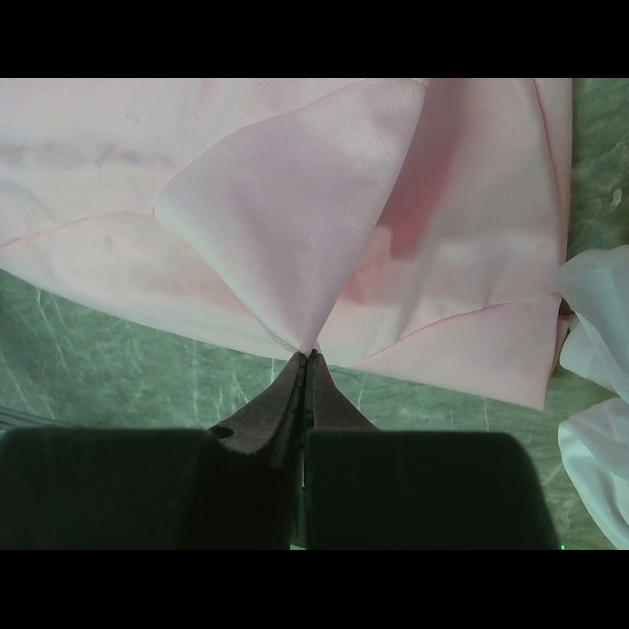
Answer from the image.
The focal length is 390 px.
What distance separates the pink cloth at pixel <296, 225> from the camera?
167 mm
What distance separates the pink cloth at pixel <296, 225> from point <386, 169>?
46 mm
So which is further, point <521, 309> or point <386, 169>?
point <521, 309>
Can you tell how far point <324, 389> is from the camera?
103 mm
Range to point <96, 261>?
313 mm
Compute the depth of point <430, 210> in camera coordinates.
195 mm
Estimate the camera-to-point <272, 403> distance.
93 mm
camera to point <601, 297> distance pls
121 mm
